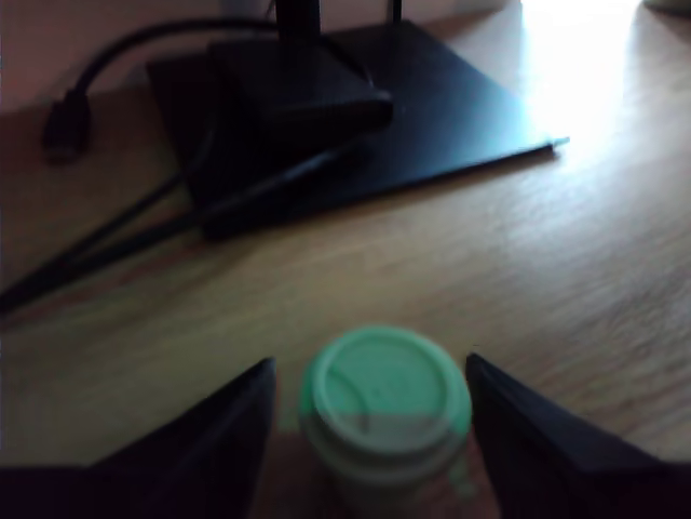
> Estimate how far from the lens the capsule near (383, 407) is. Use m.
approximately 0.099 m
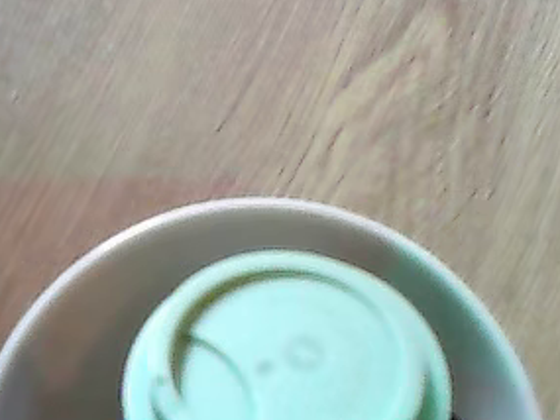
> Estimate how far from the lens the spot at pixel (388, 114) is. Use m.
approximately 0.237 m
